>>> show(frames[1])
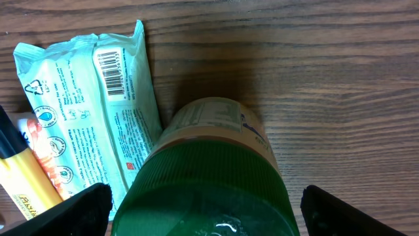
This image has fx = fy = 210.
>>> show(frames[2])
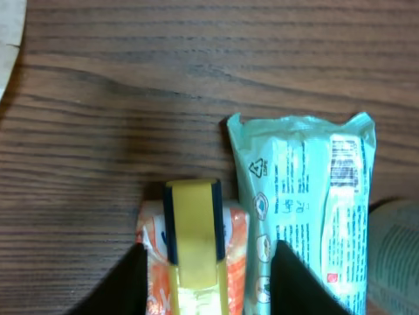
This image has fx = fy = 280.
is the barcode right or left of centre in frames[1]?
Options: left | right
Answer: left
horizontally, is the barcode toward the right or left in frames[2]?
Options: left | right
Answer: right
